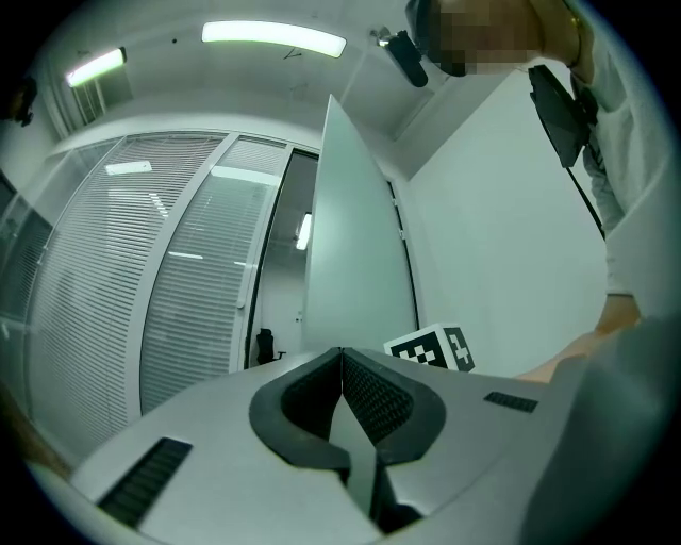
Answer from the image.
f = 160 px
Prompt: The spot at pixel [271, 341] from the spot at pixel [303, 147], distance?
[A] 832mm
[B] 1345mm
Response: B

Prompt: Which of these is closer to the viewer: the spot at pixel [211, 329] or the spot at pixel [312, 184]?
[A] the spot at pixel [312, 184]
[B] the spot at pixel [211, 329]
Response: B

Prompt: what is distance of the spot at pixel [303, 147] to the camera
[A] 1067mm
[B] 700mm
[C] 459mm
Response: A

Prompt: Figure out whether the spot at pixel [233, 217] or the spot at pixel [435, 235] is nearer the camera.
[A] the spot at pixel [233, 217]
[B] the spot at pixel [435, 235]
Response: A

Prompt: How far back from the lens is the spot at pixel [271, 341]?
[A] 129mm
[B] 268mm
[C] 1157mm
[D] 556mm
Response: D

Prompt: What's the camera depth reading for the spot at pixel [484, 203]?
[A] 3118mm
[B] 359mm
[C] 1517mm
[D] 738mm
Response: D

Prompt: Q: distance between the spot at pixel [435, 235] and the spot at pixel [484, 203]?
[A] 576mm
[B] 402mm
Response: B

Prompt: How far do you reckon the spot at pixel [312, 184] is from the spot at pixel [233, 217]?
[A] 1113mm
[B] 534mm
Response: B

